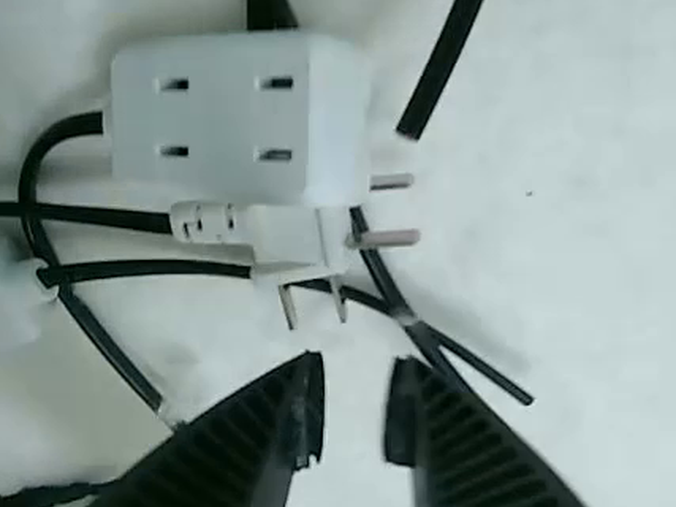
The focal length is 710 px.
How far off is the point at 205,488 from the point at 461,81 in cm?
9.3

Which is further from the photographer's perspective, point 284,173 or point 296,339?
point 296,339

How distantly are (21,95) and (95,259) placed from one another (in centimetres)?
4.4

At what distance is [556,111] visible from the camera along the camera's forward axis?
0.479ft

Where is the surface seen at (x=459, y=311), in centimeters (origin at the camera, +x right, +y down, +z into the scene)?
(3.1, 1.5, 17.9)

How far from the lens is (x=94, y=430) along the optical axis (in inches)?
9.01

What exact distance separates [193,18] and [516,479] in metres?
0.107

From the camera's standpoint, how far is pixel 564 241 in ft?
0.534

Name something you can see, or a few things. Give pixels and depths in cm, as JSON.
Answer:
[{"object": "socket block", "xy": [236, 119], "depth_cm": 13.6}, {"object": "loose plug", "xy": [277, 236], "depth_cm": 15.5}]

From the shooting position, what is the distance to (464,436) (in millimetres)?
107

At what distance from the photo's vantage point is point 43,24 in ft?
0.500

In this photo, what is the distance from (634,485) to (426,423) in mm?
129

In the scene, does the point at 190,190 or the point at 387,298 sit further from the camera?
the point at 387,298

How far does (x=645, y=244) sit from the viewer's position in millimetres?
160

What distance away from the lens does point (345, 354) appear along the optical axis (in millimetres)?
193

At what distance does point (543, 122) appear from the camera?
14.8 cm

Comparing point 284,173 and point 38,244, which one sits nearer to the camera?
point 284,173

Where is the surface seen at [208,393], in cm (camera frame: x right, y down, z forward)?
(-3.8, 4.1, 21.1)
